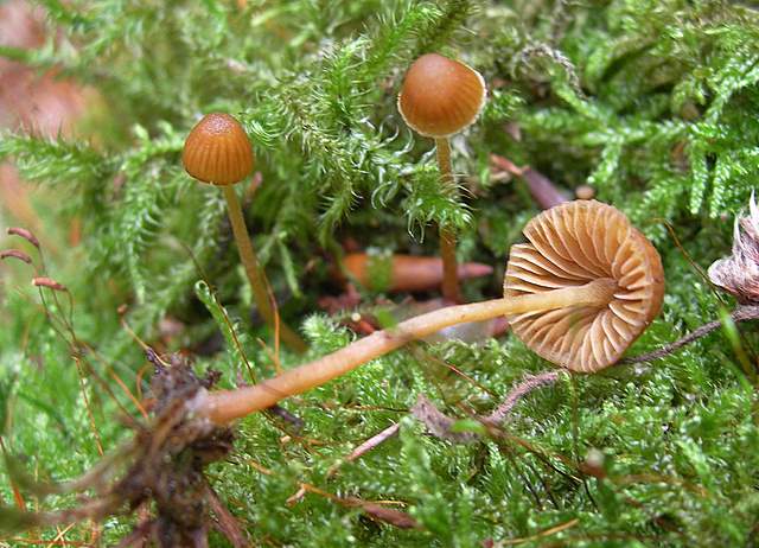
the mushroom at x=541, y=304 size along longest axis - 0.041 metres
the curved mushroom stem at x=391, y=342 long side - 0.036 metres
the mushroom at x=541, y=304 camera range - 0.094 metres
